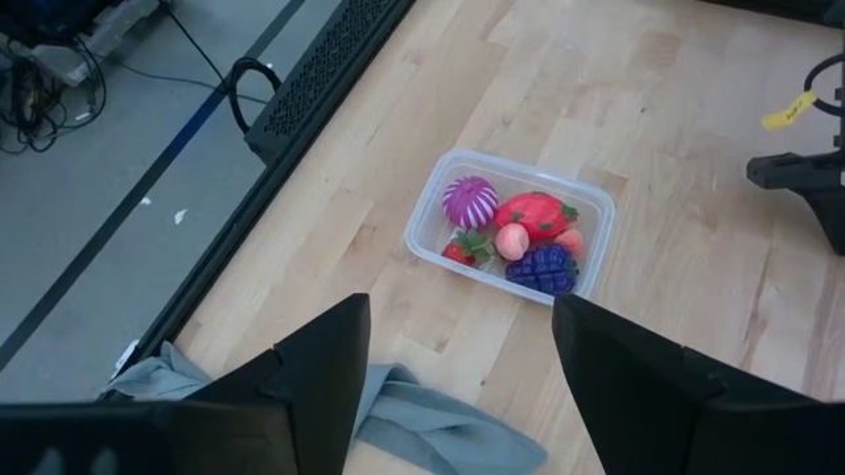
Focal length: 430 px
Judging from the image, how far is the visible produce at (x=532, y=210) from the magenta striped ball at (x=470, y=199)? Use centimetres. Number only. 6.0
